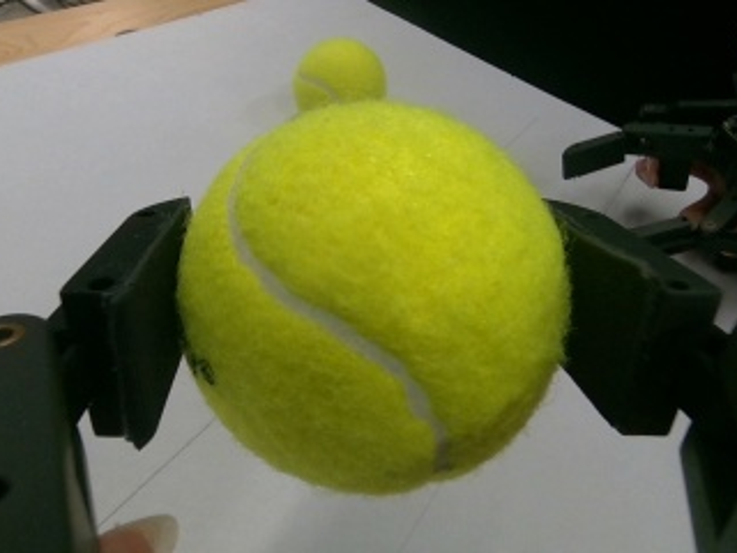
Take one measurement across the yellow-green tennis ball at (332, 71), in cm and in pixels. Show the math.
True size ≈ 5.8 cm
Edge pixels: (296, 77), (380, 64)
Apparent size = √((380 - 296)² + (77 - 64)²) = 85 px
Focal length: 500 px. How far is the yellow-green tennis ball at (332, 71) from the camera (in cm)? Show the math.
Distance = focal length × true size / apparent size = 500 × 5.8 / 85 = 34.1 cm
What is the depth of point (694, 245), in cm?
27.3
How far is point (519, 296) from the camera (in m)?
0.059
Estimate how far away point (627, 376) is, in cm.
7.7
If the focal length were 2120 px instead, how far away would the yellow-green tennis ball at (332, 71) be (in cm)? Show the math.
Distance = focal length × true size / apparent size = 2120 × 5.8 / 85 = 144.7 cm
